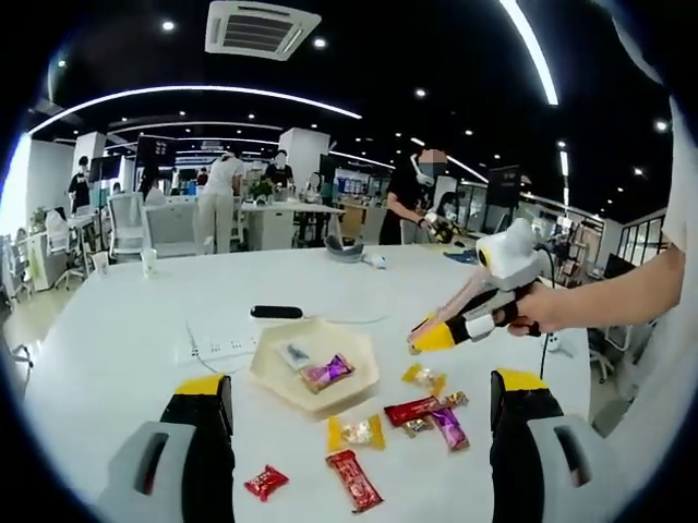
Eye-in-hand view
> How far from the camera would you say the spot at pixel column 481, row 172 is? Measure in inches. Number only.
196.9
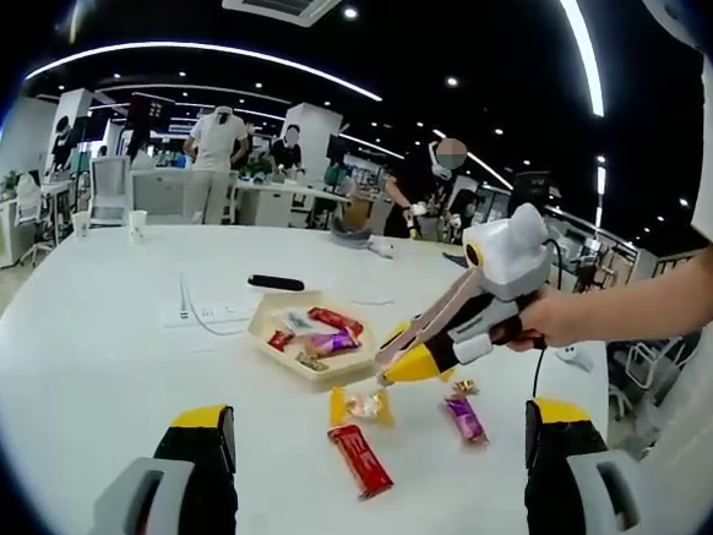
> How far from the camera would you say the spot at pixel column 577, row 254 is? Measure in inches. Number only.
173.4
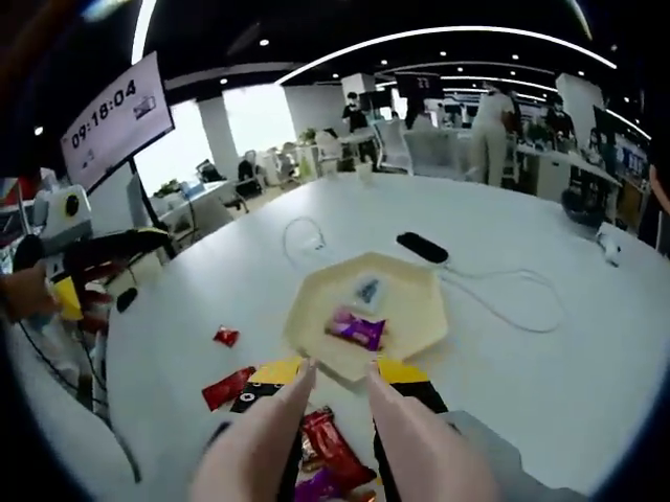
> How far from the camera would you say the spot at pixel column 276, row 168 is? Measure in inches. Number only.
167.4
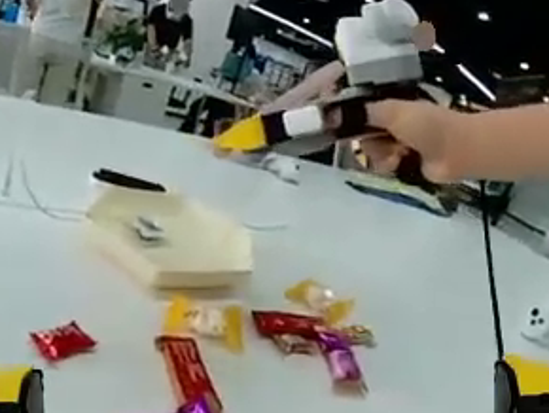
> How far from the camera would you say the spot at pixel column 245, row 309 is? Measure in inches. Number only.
16.4
